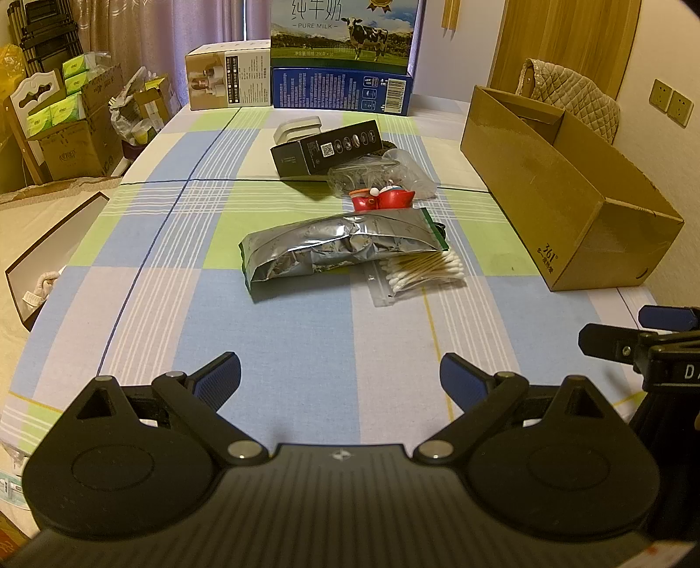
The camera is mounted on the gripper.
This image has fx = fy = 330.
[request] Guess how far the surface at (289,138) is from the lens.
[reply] 43.1 cm.
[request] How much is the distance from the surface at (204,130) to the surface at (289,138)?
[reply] 21.7 cm.
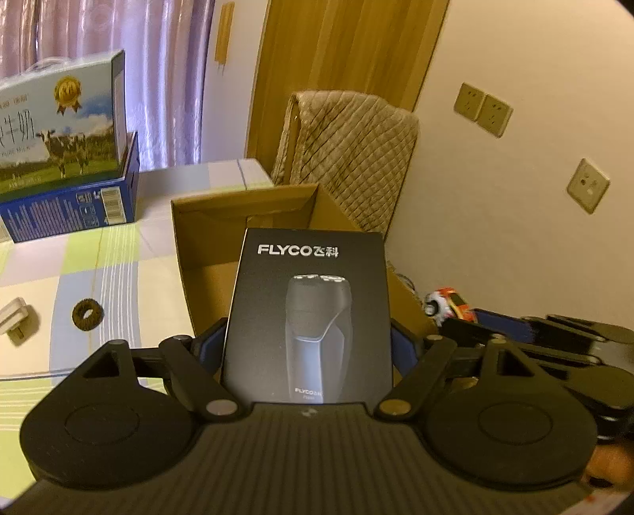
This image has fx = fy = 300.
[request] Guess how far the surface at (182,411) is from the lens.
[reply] 5.6 cm.
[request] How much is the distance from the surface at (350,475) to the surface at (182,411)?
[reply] 3.9 cm.
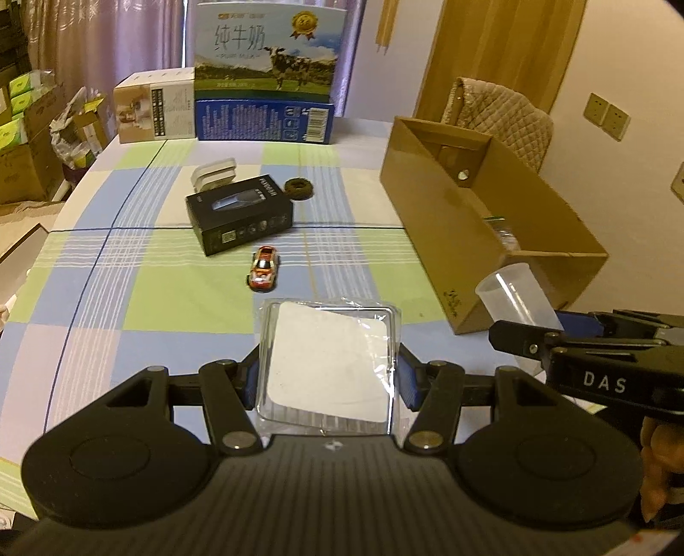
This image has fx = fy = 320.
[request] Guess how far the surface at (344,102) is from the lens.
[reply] 148.4 cm.
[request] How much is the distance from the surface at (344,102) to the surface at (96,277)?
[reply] 150.0 cm.
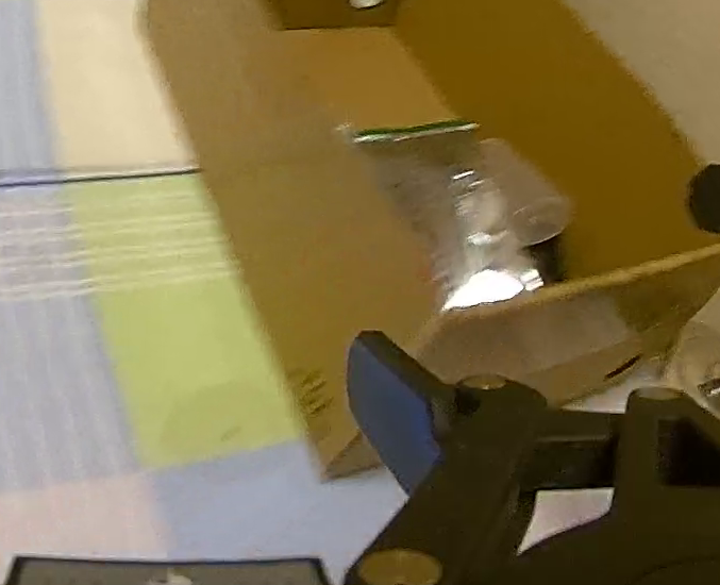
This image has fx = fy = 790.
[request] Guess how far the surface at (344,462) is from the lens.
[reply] 35.0 cm.
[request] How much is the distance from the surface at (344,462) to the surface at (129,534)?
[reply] 9.8 cm.
